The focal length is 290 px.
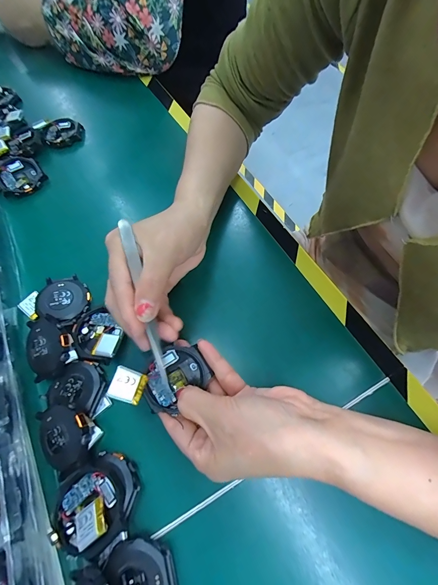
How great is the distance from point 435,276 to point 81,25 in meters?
0.565

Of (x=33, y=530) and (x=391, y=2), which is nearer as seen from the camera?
(x=391, y=2)

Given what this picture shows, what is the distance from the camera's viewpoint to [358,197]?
0.263m

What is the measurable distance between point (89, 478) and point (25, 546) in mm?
58

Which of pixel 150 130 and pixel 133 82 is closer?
pixel 133 82

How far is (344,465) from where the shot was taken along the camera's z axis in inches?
6.27

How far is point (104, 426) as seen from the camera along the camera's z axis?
24.4 cm

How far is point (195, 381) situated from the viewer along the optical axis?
0.734 ft

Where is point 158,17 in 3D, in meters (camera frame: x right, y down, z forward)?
(-0.085, -0.385, 0.405)

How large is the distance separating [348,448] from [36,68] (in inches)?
27.66

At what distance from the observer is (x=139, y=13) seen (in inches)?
15.56

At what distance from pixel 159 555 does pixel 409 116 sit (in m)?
0.329

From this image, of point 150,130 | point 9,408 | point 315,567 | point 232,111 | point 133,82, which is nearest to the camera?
point 315,567

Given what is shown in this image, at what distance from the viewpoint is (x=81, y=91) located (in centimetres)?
46.0

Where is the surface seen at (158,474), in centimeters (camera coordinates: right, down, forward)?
(-4.9, 14.6, 23.2)

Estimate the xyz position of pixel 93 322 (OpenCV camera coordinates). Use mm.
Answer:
(-120, 28, 276)

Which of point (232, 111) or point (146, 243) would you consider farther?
point (232, 111)

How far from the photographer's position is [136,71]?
45.1cm

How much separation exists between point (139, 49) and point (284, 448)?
0.539 meters

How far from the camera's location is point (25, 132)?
0.400 meters

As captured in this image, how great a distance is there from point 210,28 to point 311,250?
1.435ft

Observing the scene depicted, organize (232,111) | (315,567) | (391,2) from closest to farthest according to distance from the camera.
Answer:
(391,2) → (315,567) → (232,111)

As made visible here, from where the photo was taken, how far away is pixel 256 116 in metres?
0.338
